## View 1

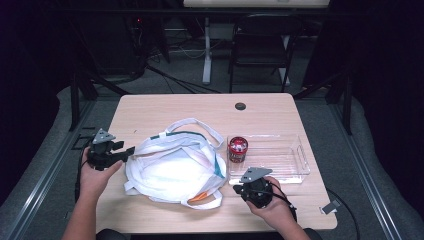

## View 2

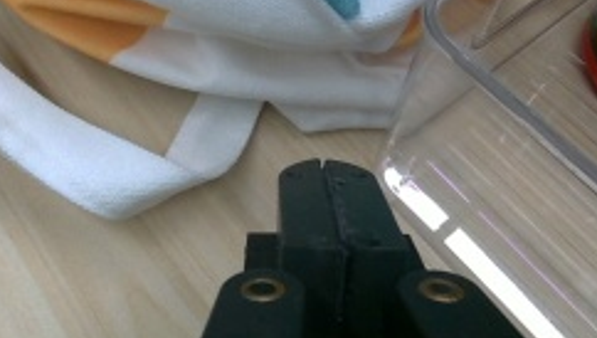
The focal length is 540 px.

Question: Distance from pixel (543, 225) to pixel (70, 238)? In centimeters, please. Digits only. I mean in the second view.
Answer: 14.8

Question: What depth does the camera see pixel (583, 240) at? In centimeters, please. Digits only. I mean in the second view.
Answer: 17.0

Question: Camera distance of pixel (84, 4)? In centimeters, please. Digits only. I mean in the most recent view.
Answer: 15.2

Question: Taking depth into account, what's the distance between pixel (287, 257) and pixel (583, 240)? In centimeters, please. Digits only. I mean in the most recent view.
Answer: 12.8

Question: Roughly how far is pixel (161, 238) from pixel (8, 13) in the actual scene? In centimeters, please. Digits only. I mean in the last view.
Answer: 11.0

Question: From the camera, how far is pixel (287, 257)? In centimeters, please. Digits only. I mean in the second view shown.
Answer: 7.9

